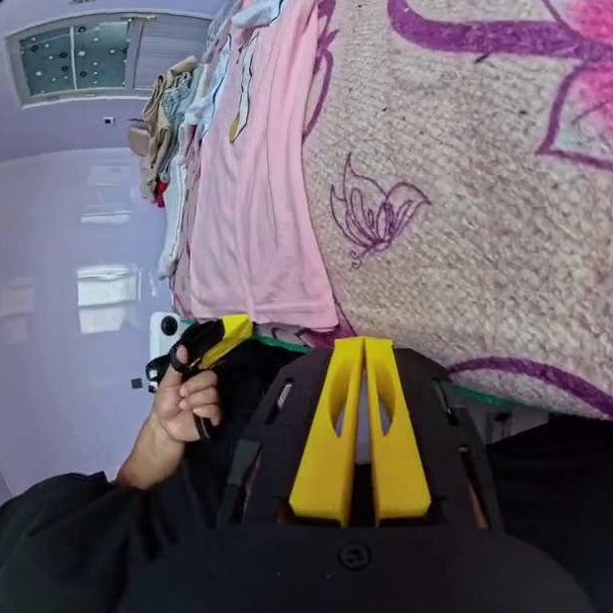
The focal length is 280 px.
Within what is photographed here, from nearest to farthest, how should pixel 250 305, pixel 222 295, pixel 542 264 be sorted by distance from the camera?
pixel 542 264
pixel 250 305
pixel 222 295

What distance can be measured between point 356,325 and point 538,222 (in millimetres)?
135

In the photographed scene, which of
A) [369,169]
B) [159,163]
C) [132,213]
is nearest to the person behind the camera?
[369,169]

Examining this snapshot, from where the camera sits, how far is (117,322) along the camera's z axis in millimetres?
2573

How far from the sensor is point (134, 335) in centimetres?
266.2

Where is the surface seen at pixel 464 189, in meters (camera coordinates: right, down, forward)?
(0.064, -0.052, 0.100)

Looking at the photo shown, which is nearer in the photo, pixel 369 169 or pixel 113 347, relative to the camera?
pixel 369 169

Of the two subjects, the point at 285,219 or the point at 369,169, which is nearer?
the point at 369,169

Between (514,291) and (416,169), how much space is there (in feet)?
0.235

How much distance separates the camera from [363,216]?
15.7 cm

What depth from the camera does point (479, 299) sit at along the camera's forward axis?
0.357 ft

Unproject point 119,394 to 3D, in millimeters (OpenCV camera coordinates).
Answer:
(-2037, 848, 2557)

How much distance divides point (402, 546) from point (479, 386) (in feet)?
0.378

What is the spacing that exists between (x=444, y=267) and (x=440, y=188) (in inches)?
1.47

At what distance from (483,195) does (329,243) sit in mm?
111

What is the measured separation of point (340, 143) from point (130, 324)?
3.109 metres

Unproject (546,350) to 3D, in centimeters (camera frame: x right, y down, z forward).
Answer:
(9.5, 1.5, 8.3)

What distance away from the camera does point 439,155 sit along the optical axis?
10.5 centimetres

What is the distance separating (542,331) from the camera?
0.274 ft

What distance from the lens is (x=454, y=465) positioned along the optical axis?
5.6 cm

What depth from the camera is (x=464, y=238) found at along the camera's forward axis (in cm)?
10.8

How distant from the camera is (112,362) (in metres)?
2.544

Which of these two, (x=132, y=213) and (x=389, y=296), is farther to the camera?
(x=132, y=213)
